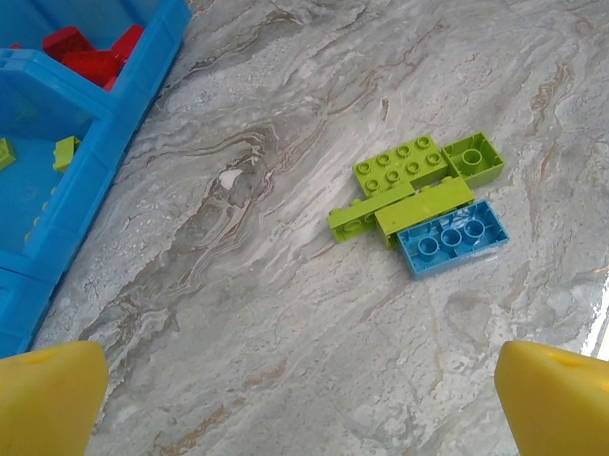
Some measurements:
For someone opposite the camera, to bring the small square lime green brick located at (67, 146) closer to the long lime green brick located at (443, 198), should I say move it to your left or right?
Left
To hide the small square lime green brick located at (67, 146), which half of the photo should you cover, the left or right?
Left
